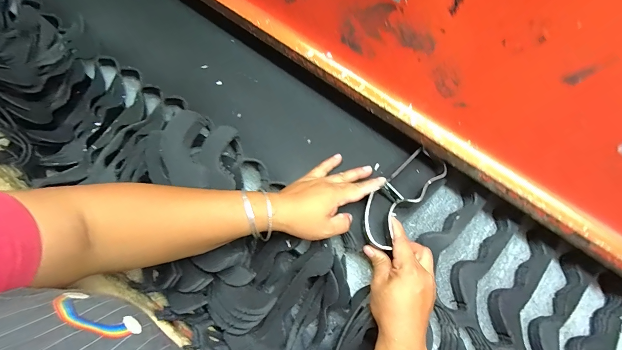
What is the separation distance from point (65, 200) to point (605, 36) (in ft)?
1.54

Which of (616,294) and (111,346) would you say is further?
(616,294)

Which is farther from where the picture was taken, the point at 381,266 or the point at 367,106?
the point at 367,106

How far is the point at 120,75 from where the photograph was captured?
497 mm

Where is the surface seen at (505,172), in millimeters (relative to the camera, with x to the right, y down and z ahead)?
(241, -3, 377)

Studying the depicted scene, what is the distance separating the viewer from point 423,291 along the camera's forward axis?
0.34 m

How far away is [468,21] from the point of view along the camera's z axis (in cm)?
28.3

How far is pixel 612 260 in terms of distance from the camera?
0.35 metres

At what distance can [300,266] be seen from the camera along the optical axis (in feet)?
1.32

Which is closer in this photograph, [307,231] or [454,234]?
[307,231]

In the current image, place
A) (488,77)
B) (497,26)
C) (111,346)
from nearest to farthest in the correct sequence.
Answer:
(111,346) → (497,26) → (488,77)

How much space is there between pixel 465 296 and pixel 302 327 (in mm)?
215

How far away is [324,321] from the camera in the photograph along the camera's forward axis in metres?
0.41

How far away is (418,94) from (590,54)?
190 mm

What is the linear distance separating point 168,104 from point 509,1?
0.46 metres

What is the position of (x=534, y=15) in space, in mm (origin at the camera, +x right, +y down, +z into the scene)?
(180, -129, 245)

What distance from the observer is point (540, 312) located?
406 millimetres

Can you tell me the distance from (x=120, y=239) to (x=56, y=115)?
0.33m

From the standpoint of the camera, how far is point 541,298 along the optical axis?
0.41m

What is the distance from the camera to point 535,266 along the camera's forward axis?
413 mm

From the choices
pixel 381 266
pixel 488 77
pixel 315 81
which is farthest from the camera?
pixel 315 81

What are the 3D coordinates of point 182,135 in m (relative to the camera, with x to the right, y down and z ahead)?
(-0.180, -0.055, 0.426)

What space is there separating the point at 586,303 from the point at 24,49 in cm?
95.2
